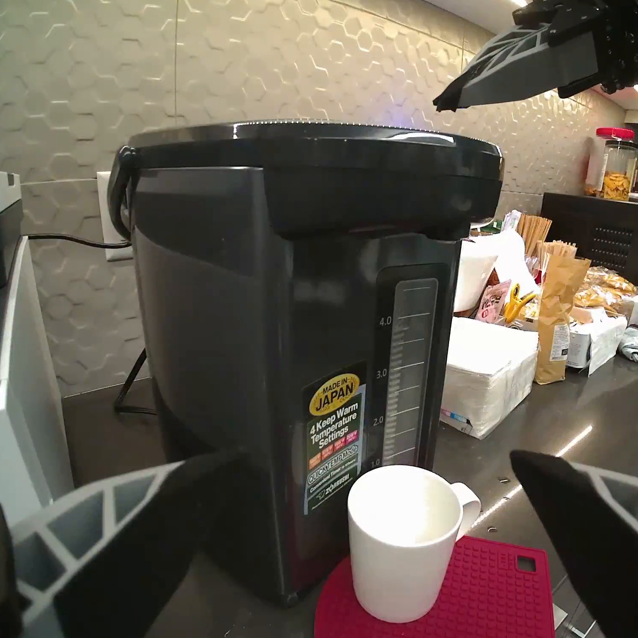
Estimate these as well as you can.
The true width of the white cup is 76 millimetres.
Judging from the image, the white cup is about 111 millimetres long.
